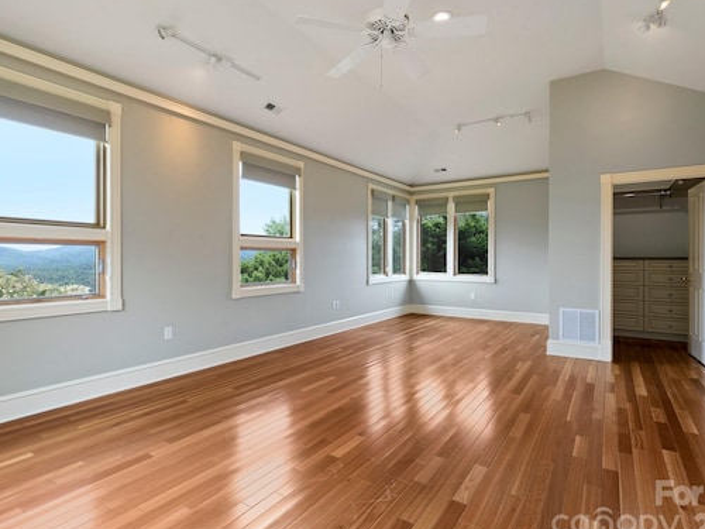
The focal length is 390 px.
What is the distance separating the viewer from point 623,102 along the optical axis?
439 centimetres

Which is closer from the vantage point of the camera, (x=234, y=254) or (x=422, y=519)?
(x=422, y=519)

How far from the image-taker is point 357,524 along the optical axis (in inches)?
69.2

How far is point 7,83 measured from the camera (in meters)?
2.82

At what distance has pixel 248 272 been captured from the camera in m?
4.87

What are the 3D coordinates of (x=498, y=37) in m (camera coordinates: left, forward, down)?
(-1.41, 3.77, -2.20)

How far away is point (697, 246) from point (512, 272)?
115 inches

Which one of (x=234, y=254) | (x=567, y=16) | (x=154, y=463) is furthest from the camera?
(x=234, y=254)

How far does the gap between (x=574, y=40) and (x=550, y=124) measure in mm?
1078

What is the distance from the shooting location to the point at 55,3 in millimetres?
2702

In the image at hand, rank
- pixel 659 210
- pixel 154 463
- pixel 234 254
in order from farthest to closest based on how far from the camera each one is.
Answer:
1. pixel 659 210
2. pixel 234 254
3. pixel 154 463

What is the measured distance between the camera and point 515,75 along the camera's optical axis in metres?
4.52

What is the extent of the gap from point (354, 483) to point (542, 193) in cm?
646

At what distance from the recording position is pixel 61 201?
3.20 m

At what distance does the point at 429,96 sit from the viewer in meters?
5.13

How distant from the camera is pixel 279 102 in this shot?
445 cm

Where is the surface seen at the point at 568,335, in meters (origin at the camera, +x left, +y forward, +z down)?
(-2.58, 4.70, 0.84)

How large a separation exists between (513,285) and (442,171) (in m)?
2.55

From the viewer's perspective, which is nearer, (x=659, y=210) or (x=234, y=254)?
(x=234, y=254)

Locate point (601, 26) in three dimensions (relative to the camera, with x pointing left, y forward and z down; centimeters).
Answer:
(-228, 358, -218)

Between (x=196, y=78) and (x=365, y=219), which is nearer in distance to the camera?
(x=196, y=78)

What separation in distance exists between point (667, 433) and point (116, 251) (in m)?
4.46

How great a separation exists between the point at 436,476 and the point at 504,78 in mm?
4334
